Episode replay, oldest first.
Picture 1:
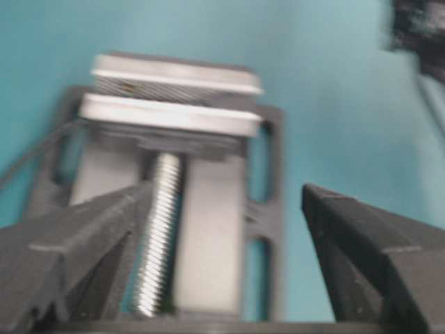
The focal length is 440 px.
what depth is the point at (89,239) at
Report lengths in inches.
Roughly 4.2 inches
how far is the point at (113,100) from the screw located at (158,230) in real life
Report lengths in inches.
Roughly 3.3 inches
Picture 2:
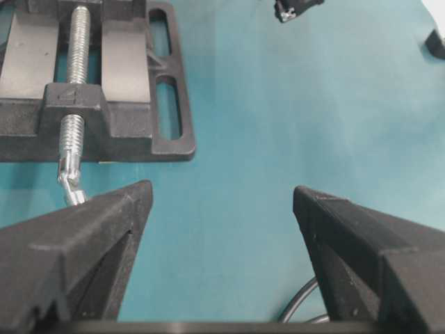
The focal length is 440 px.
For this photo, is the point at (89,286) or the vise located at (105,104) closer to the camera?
The point at (89,286)
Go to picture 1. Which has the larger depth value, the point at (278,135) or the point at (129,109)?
The point at (278,135)
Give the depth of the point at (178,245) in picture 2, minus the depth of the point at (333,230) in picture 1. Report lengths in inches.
6.4 inches
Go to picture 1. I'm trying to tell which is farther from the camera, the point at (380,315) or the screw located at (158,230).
The screw located at (158,230)
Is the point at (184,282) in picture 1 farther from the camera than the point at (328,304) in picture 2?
Yes
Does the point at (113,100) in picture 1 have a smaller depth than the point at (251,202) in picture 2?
Yes
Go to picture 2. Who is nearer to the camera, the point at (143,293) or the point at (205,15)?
The point at (143,293)
